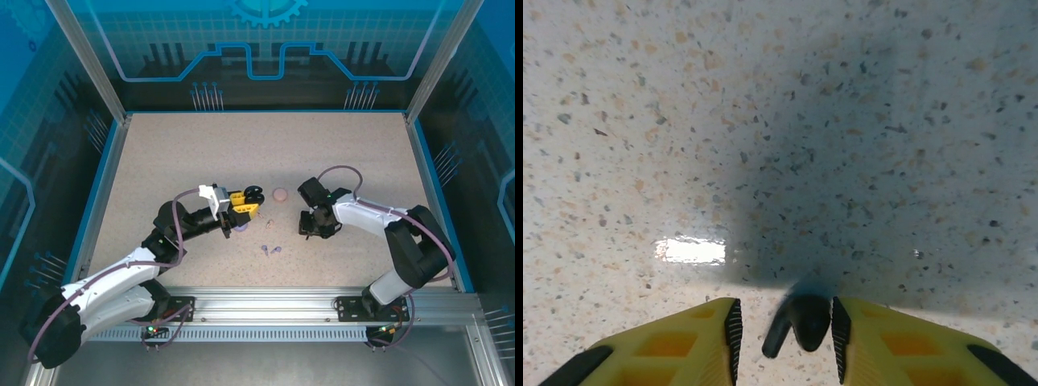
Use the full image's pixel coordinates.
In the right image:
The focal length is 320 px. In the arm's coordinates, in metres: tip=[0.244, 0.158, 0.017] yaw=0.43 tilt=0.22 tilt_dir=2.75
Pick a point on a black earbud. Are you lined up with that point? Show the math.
Black earbud: pixel (806, 320)
Going straight down, the gripper lands at: (790, 296)
Offset right in the image: about 0.006 m
Offset up in the image: about -0.003 m
Image right, in the arm's axes = (cos(yaw), sin(yaw)) = (cos(0.43), sin(0.43)) = (0.909, 0.417)
Image up, in the arm's axes = (-sin(yaw), cos(yaw)) = (-0.417, 0.909)
Move = offset right * image right + offset up * image up = 0.006 * (0.909, 0.417) + (-0.003) * (-0.417, 0.909) = (0.007, 0.000) m
Target = tip + move = (0.244, 0.158) + (0.007, 0.000) = (0.251, 0.158) m
Length of the move = sqrt(0.007^2 + 0.000^2) = 0.007 m
Lined up (within 0.02 m)? 0.007 < 0.02, so yes
